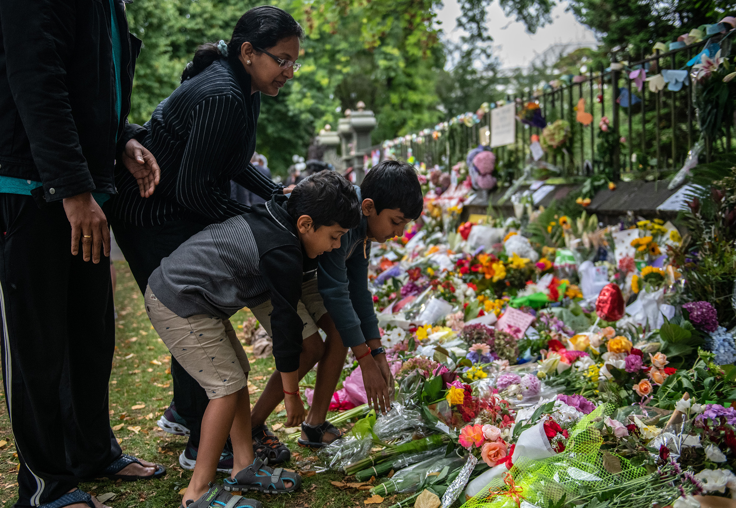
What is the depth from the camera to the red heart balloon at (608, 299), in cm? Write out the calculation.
Edge pixels: (610, 282), (610, 321)
True size across the view: about 19.3 cm
Size in pixels = 321 - 282 = 39 px
Focal length: about 520 px
Depth = focal length * true size / size in pixels = 520 * 19.3 / 39 = 257.3 cm
